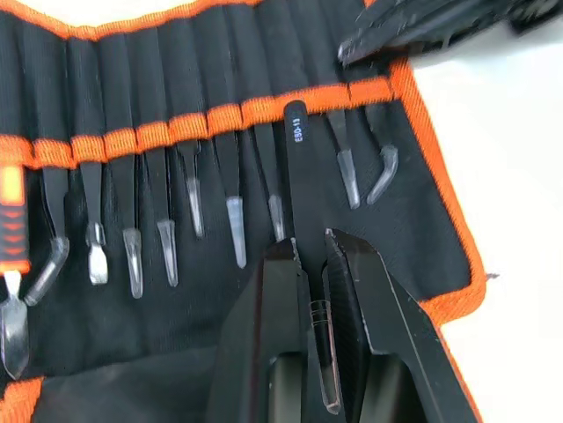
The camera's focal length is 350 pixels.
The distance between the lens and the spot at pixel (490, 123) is 14.8 centimeters.
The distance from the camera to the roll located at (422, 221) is 13.4 centimeters.
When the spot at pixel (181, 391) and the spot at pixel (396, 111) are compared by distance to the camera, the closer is the spot at pixel (181, 391).
